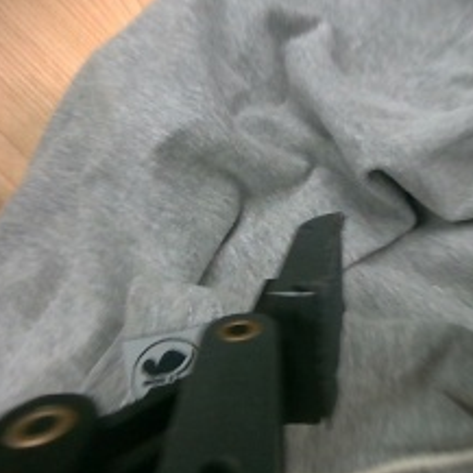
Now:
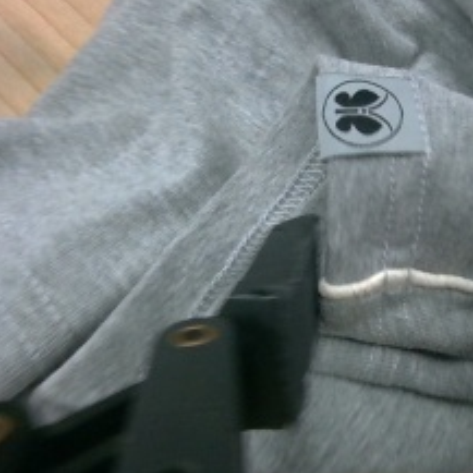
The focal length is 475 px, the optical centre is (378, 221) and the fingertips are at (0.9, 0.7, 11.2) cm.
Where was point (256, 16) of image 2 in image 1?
[145, 181]
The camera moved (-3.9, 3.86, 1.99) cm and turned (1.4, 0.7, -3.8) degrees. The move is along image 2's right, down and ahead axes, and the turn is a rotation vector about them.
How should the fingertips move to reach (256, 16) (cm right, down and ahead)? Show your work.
Same point in image 1: (145, 181)
Lens distortion: small
Without the rotation = (145, 181) rotated by (-1.4, -0.7, 3.8) degrees = (141, 177)
Shift in y = 177 − 16 = 161 px
Pixels from centre = 177 − 221 = -44 px
Depth = (focal length × move down − pixels from centre × move ahead) / shift = (475 × 3.86 − (-44) × 1.99) / 161 = (1833.5 − (-87.56)) / 161 = 1921.06 / 161 = 11.9 cm
Right of the camera = (x − centre x) × depth / focal length = (256 − 378) × 11.9 / 475 = -3.1 cm
Down from the camera = (y − centre y) × depth / focal length = (16 − 221) × 11.9 / 475 = -5.1 cm
From the fingertips = (right, down, depth) − fingertips = (-3.1, -5.1, 11.9) − (0.9, 0.7, 11.2) = (-4.0, -5.8, 0.7) cm
Would closing now pinch that exact spot? no
